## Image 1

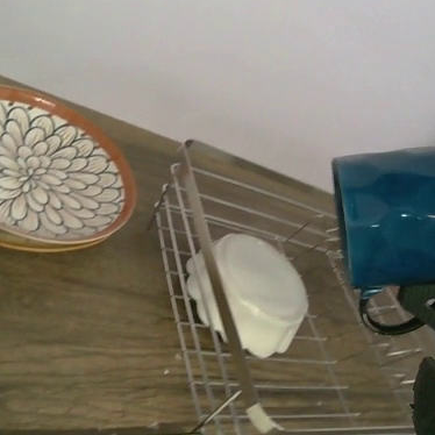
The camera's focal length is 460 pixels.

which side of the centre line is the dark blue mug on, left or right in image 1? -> right
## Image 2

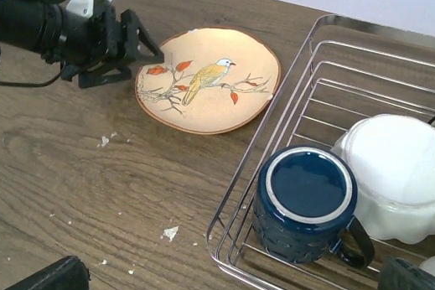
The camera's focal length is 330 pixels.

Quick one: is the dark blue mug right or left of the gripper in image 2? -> right
